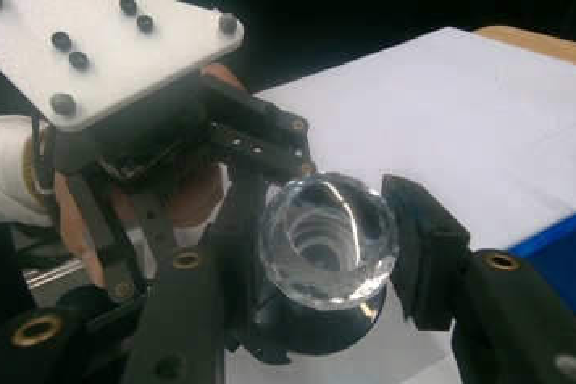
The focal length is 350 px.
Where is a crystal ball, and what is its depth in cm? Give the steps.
Position in the image: (326, 228)
Edges: (260, 241), (396, 241)
Size in the image = 396 - 260 = 136 px
Actual size ≈ 3.2 cm
Distance from the camera = focal length · actual size / size in the image = 350 · 3.2 / 136 = 8.2 cm
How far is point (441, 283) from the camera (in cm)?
7.7
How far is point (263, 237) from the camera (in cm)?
8.4
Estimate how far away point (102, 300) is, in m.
0.283
